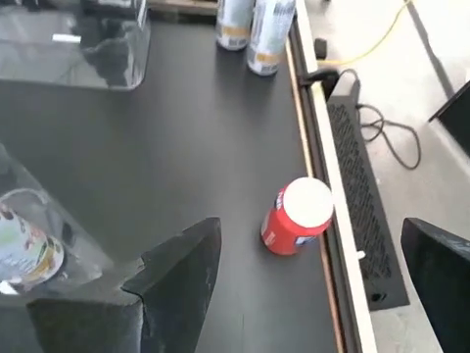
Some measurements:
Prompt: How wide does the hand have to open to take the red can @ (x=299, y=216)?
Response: 6.2 centimeters.

